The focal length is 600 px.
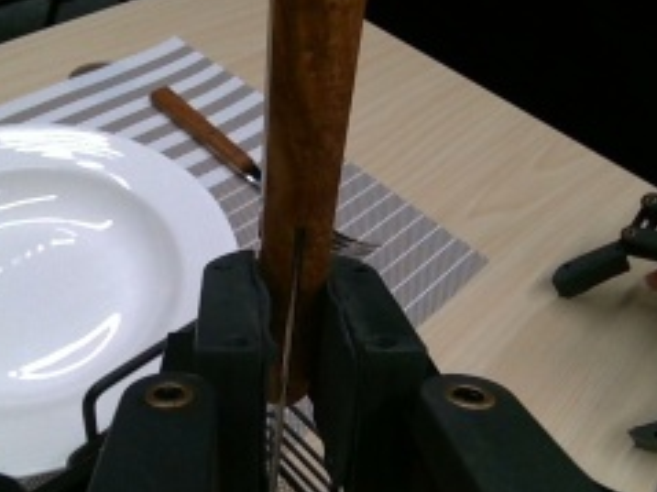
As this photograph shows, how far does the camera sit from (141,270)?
304 millimetres

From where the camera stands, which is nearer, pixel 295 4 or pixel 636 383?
pixel 295 4

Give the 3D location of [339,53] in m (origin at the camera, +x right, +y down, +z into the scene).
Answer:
(0.001, -0.024, 0.075)

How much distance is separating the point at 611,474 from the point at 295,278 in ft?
0.890

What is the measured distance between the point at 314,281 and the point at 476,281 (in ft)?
0.951

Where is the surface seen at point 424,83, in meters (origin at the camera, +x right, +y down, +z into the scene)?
(0.075, -0.131, 0.508)

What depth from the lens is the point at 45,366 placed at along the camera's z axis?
0.260 meters

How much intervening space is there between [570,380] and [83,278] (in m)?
0.263

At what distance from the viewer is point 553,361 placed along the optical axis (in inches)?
13.46

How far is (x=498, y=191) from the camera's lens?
0.433 meters

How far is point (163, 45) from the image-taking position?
0.468m

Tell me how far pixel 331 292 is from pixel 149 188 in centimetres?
25.0

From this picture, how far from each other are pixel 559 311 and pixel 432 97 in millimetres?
209

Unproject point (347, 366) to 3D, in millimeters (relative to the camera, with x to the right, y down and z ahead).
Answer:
(2, 16, 82)

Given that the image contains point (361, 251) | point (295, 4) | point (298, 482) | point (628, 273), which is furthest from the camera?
point (628, 273)

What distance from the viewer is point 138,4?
0.504 m

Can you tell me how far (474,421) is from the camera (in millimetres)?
69

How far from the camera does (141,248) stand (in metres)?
0.310

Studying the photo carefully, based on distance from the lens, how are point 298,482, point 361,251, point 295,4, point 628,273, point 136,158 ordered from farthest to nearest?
point 628,273 → point 361,251 → point 136,158 → point 298,482 → point 295,4

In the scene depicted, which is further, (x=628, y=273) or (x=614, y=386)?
(x=628, y=273)

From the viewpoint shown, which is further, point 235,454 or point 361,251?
point 361,251

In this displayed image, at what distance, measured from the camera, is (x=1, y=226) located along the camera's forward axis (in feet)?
0.997

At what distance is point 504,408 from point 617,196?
42.8 cm
